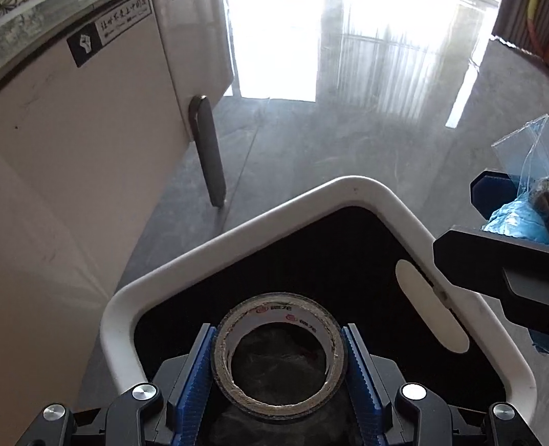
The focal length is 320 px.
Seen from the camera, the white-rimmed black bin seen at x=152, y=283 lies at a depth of 16.8 centimeters.
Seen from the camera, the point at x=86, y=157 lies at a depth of 22.2 centimeters.
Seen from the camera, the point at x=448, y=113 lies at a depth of 74.5 centimeters.
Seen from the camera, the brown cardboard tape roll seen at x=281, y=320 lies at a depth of 12.5 centimeters.
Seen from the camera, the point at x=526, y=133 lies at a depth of 6.7 centimeters.
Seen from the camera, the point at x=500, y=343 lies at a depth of 14.3 centimeters.
